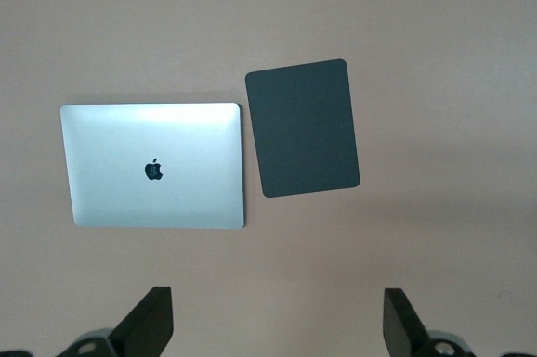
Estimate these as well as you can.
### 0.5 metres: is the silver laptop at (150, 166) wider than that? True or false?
false

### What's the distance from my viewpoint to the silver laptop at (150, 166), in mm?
604 millimetres

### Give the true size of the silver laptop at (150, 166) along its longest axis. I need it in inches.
12.0 inches

